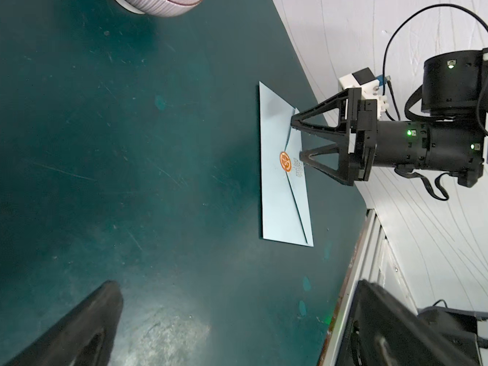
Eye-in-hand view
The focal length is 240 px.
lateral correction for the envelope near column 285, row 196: Right
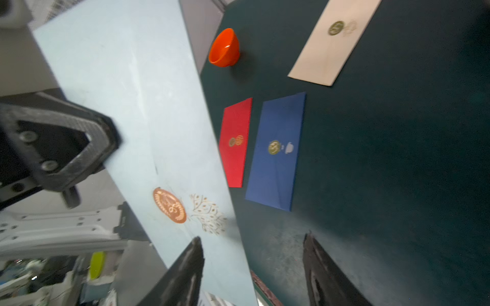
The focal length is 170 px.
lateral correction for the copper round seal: Left
